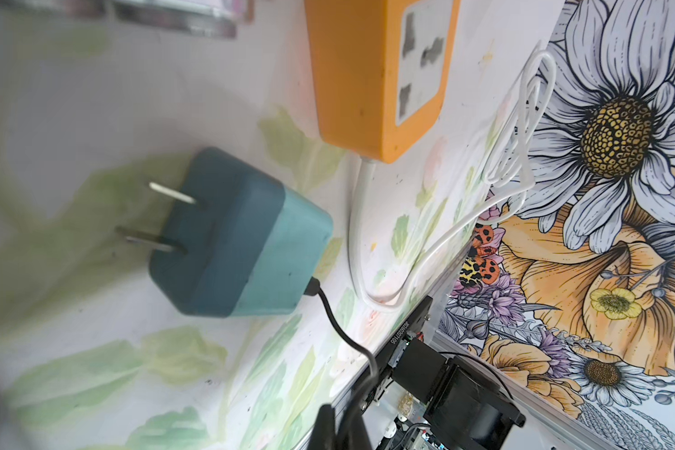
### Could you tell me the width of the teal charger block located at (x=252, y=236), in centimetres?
4.9

